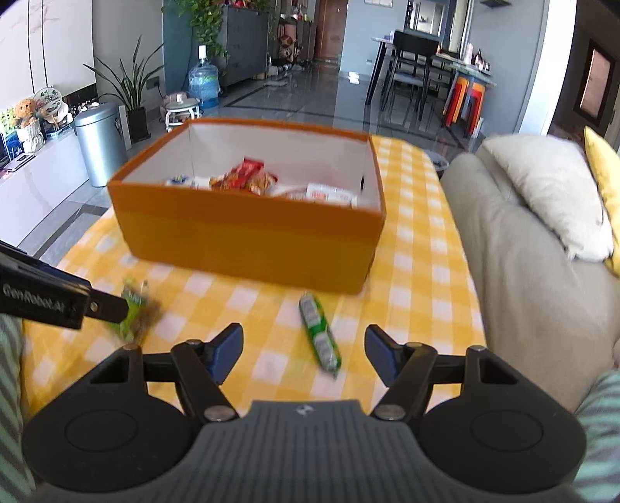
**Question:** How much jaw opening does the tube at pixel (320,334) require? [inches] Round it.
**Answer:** That'd be about 1 inch.

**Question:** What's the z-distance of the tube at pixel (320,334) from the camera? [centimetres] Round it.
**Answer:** 26 centimetres from the camera.

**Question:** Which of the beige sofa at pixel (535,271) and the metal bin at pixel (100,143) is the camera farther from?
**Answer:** The metal bin.

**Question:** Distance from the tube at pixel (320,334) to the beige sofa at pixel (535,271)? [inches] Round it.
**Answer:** Close to 17 inches.

